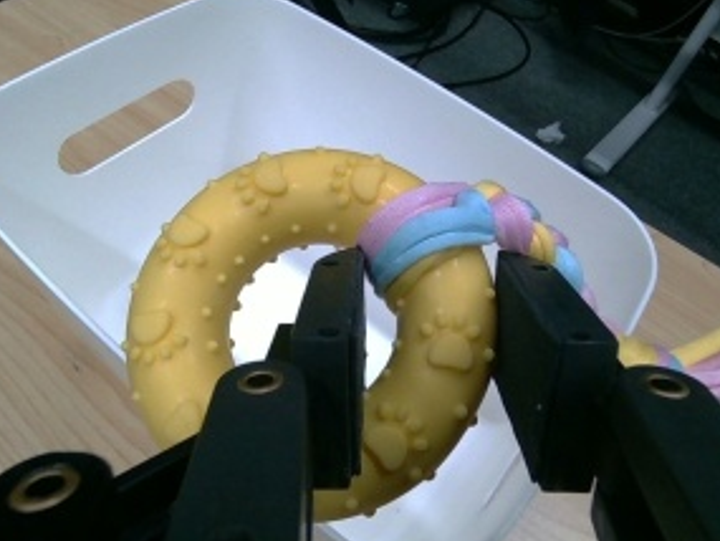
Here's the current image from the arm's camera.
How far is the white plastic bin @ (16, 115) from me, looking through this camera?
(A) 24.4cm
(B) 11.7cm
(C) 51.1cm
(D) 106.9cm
A
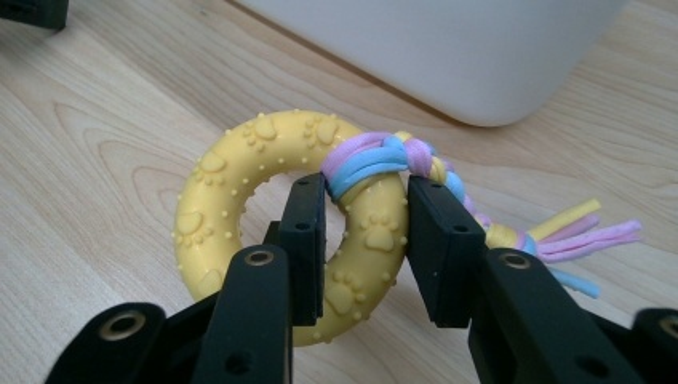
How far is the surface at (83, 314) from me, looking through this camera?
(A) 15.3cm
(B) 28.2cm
A
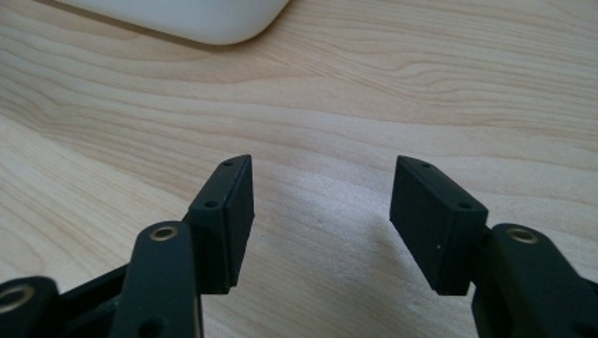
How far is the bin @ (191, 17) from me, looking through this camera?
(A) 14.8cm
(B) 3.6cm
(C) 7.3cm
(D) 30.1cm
A
